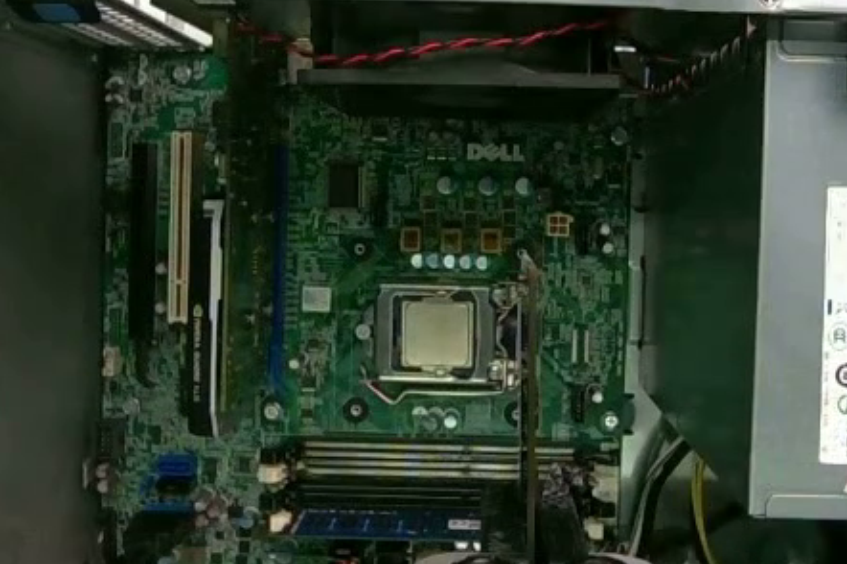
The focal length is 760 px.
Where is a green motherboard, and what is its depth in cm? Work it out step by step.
Position in the image: (338, 284)
Opposite edges: (104, 302), (627, 315)
Size in the image = sqrt((627 - 104)**2 + (315 - 302)**2) = 523 px
Physical size ~ 24.3 cm
Depth = focal length * physical size / size in the image = 760 * 24.3 / 523 = 35.3 cm
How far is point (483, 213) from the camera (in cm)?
35.1
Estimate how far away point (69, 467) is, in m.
0.329
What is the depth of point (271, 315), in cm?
33.3
